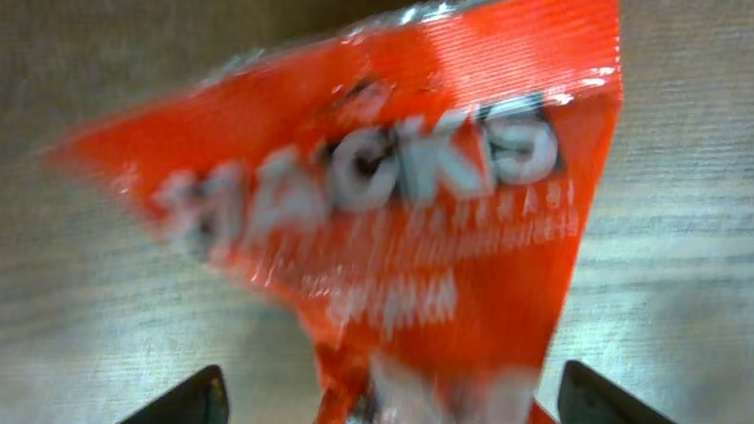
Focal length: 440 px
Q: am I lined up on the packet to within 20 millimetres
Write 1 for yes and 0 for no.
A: 0
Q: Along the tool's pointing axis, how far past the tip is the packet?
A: 27 millimetres.
